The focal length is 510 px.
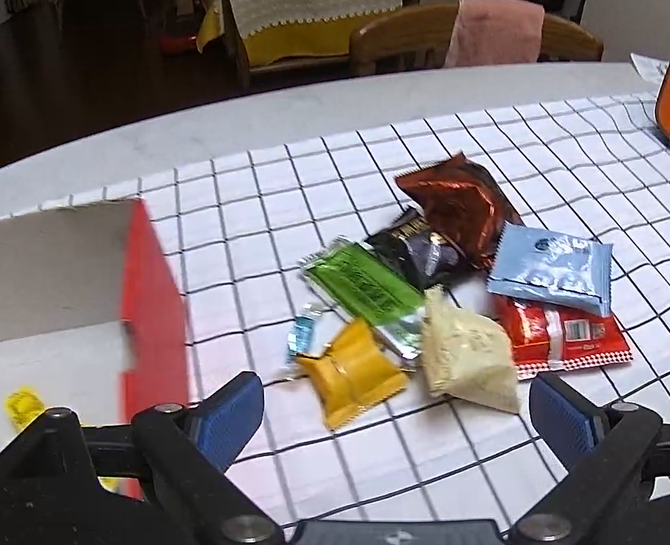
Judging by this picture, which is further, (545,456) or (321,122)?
(321,122)

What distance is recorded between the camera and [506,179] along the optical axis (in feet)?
1.504

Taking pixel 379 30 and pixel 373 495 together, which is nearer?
pixel 373 495

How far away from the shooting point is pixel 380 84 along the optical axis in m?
0.589

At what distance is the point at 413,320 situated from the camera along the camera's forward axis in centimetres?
33.0

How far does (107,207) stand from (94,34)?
3.163 metres

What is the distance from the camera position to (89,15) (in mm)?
2968

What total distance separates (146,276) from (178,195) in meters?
0.205

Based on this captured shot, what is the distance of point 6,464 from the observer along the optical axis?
7.3 cm

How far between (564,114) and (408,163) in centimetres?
22.3

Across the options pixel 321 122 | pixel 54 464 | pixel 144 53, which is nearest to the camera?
pixel 54 464

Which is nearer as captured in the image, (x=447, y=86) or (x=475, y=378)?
(x=475, y=378)

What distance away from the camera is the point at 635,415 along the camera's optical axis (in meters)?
0.087

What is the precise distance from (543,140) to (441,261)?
0.245 meters

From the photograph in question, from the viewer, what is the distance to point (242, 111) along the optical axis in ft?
1.815

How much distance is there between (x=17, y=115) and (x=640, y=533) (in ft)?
8.964

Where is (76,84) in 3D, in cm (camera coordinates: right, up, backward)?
(-135.5, 94.0, -223.6)

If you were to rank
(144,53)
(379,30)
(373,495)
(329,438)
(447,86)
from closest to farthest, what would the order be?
(373,495)
(329,438)
(447,86)
(379,30)
(144,53)

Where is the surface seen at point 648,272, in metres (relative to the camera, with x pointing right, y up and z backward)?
(0.265, -0.002, -0.372)

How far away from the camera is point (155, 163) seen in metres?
0.493

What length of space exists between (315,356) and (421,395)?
0.235 ft

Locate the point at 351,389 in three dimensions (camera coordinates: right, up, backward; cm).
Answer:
(0.9, -7.1, -30.3)

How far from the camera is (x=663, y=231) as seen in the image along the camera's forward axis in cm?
40.5
